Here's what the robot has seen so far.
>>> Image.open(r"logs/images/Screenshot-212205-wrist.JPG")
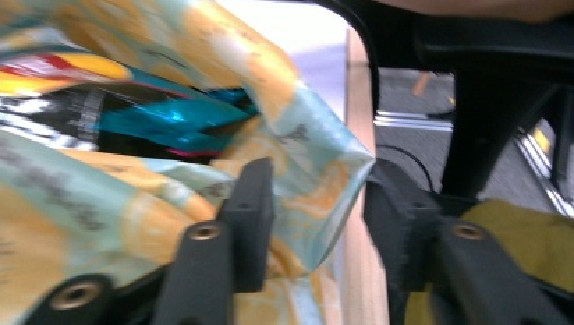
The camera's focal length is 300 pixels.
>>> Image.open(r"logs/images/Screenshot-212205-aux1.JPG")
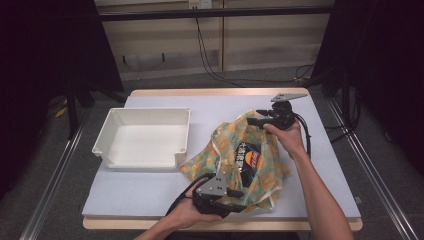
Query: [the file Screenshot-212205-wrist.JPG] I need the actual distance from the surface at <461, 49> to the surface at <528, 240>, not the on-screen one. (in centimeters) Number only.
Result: 17.9
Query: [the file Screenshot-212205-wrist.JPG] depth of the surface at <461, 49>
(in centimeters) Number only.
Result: 27.9
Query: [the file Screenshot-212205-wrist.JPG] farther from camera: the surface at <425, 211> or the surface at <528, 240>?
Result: surface at <528, 240>
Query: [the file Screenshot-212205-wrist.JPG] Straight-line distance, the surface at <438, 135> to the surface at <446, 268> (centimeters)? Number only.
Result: 130.4
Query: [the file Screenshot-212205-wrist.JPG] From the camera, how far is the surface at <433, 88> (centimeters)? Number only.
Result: 143.7
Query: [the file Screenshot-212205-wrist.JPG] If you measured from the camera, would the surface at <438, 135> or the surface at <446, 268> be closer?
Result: surface at <446, 268>
